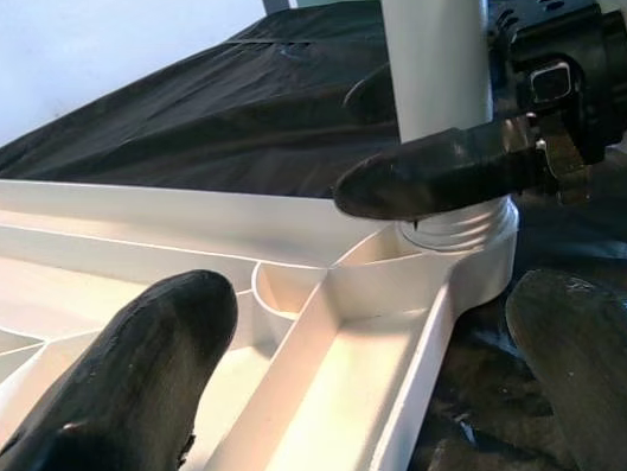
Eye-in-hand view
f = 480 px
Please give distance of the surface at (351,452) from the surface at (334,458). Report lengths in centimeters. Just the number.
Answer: 0.6
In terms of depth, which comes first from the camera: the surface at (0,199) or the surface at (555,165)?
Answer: surface at (555,165)
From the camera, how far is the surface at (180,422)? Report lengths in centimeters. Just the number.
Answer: 7.8
